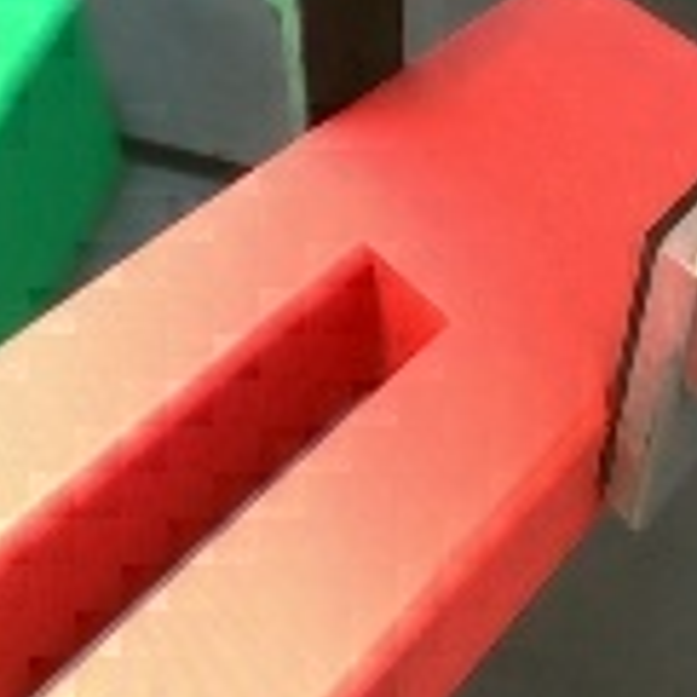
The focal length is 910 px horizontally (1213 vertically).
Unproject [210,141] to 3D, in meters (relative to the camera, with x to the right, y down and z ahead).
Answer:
(-0.044, -0.050, 0.304)

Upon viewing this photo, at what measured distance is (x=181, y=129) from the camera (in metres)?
0.31

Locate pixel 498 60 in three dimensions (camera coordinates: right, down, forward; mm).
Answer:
(30, -42, 181)

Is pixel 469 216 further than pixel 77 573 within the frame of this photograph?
Yes

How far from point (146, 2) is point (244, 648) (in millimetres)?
231

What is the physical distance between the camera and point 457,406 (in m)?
0.13

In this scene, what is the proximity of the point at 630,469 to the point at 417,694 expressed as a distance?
0.04 meters

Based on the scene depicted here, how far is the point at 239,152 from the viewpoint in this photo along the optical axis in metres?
0.30

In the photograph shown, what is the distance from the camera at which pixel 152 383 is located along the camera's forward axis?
134mm

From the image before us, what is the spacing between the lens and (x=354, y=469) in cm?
12.6

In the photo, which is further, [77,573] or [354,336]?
[354,336]

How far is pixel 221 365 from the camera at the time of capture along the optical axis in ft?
0.45

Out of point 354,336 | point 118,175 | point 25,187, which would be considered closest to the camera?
point 354,336

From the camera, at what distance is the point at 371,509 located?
0.12 m

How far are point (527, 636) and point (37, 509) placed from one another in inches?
5.16

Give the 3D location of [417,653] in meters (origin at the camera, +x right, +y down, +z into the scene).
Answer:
(0.009, 0.030, 0.116)

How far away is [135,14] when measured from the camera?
308 millimetres

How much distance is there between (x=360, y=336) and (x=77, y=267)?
162mm

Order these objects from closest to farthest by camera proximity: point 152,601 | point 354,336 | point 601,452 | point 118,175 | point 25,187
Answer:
point 152,601, point 601,452, point 354,336, point 25,187, point 118,175

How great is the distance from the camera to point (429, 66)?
0.18 metres

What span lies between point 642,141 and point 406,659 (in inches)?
3.62

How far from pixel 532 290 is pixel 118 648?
7.6 centimetres

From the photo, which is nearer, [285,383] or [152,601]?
[152,601]
